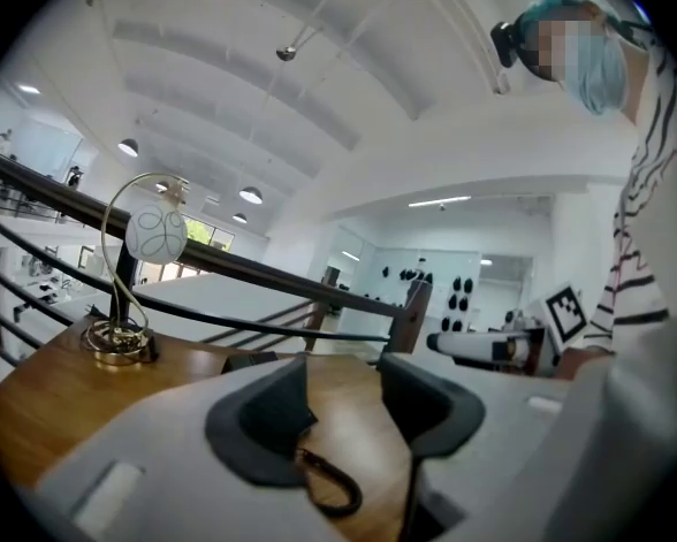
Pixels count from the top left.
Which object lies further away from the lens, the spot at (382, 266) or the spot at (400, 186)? spot at (382, 266)
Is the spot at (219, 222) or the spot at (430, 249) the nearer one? spot at (430, 249)
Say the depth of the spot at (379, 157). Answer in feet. 8.7
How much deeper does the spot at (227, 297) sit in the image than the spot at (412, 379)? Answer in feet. 6.0
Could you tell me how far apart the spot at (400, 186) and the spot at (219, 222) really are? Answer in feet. 20.9
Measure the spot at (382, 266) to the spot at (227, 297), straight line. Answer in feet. 14.2
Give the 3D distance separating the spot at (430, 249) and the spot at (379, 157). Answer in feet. 8.5
